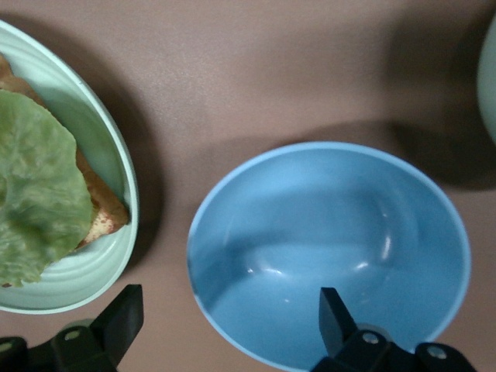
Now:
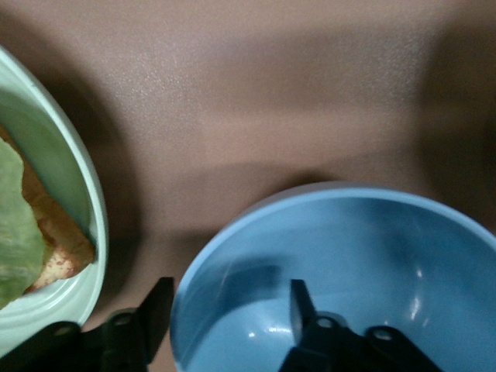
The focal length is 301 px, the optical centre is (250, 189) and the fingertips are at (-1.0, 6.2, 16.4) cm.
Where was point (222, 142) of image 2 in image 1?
[224, 121]
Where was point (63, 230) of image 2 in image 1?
[105, 196]
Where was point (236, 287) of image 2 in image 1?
[241, 240]
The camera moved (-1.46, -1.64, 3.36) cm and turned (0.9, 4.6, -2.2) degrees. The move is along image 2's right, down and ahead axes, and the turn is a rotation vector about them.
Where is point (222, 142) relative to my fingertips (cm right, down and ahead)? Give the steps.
In image 1: (224, 121)
Lens distortion: small
Without the rotation = (224, 121) rotated by (-0.9, -4.6, 2.2) degrees = (202, 124)
Parallax in x = 202 − 222 = -20 px
Pixels from centre = 202 − 250 = -48 px
Depth = (focal length × move right − pixels from centre × move ahead) / parallax = (301 × (-1.46) − (-48) × 3.36) / (-20) = (-439.46 − (-161.28)) / (-20) = -278.18 / (-20) = 13.9 cm
Right of the camera = (x − centre x) × depth / focal length = (222 − 250) × 13.9 / 301 = -1.3 cm
Down from the camera = (y − centre y) × depth / focal length = (142 − 189) × 13.9 / 301 = -2.2 cm
From the fingertips = (right, down, depth) − fingertips = (-1.3, -2.2, 13.9) − (-1.0, 6.2, 16.4) = (-0.3, -8.4, -2.5) cm
Would closing now pinch that exact spot? no
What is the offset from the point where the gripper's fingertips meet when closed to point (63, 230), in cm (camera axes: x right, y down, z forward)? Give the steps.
In image 1: (105, 196)
Lens distortion: small
Without the rotation = (105, 196) rotated by (-0.9, -4.6, 2.2) degrees = (74, 195)
Parallax in y = 195 − 230 = -35 px
Pixels from centre = 195 − 189 = 6 px
Depth = (focal length × move down − pixels from centre × move ahead) / parallax = (301 × (-1.64) − 6 × 3.36) / (-35) = (-493.64 − 20.16) / (-35) = -513.8 / (-35) = 14.7 cm
Right of the camera = (x − centre x) × depth / focal length = (63 − 250) × 14.7 / 301 = -9.1 cm
Down from the camera = (y − centre y) × depth / focal length = (230 − 189) × 14.7 / 301 = 2.0 cm
From the fingertips = (right, down, depth) − fingertips = (-9.1, 2.0, 14.7) − (-1.0, 6.2, 16.4) = (-8.1, -4.2, -1.7) cm
Would closing now pinch that exact spot? no
